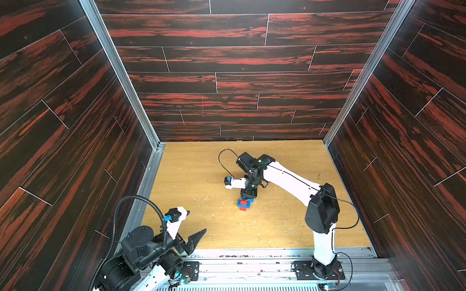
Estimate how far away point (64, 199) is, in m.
0.594
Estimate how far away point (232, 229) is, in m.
0.874
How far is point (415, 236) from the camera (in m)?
0.652
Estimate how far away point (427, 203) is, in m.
0.607
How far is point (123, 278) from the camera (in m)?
0.429
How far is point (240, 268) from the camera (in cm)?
77.1
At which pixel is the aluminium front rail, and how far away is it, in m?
(221, 269), 0.766 m
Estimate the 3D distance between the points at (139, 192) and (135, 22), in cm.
82.6
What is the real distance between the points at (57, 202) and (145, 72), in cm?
65.0
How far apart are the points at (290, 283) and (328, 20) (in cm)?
107.4
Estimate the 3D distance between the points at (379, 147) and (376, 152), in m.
0.029
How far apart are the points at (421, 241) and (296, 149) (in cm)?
71.6
